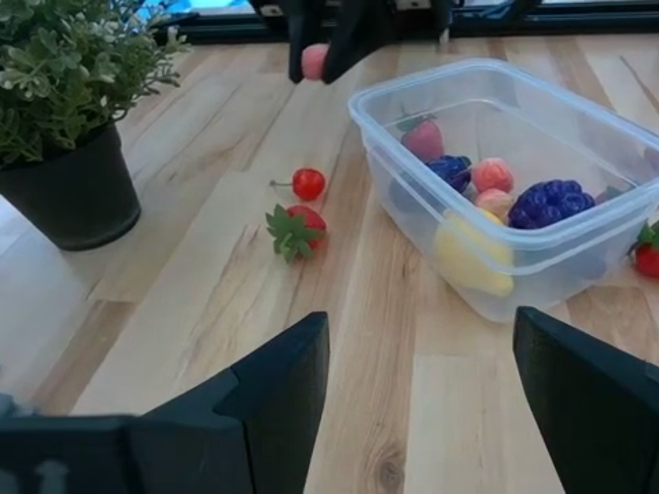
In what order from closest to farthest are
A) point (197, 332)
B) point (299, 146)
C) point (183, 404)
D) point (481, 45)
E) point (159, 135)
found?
point (183, 404) < point (197, 332) < point (299, 146) < point (159, 135) < point (481, 45)

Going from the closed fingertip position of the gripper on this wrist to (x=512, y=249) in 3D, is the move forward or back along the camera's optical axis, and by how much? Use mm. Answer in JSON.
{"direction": "forward", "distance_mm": 74}

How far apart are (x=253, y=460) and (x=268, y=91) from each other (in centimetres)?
50.6

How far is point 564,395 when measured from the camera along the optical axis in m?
0.077

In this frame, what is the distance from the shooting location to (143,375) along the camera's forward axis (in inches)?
10.04

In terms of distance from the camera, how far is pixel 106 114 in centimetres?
28.3

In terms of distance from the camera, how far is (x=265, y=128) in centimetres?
45.2

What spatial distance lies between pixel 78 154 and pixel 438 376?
25.1cm

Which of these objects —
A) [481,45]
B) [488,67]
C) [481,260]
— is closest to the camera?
[481,260]

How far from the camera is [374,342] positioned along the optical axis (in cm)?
24.8

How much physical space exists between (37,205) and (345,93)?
311 millimetres

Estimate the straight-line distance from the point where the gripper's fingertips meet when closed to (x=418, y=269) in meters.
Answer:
0.181

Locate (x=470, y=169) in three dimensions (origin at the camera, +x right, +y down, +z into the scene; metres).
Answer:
(0.103, -0.057, 0.317)

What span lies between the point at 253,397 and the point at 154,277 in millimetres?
269

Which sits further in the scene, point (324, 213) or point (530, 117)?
point (324, 213)

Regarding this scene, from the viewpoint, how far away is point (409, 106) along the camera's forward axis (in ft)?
0.989

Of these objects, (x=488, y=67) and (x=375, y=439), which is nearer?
(x=375, y=439)

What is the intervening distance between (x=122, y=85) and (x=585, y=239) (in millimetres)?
264

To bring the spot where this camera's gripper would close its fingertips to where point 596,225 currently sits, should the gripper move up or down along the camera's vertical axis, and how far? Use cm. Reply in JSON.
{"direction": "up", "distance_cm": 2.9}

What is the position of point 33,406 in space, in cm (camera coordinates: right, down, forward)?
(-15.4, 8.4, 24.9)

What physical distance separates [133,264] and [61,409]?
108 mm

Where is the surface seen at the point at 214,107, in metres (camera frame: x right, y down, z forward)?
(-0.123, -0.152, 0.501)

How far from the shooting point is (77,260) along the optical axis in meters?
0.336

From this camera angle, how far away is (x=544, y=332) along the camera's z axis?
8.5 centimetres

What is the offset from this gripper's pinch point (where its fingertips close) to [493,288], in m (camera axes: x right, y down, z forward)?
(0.062, 0.001, 0.113)

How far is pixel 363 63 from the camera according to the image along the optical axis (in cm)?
54.9

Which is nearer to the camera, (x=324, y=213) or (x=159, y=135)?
(x=324, y=213)
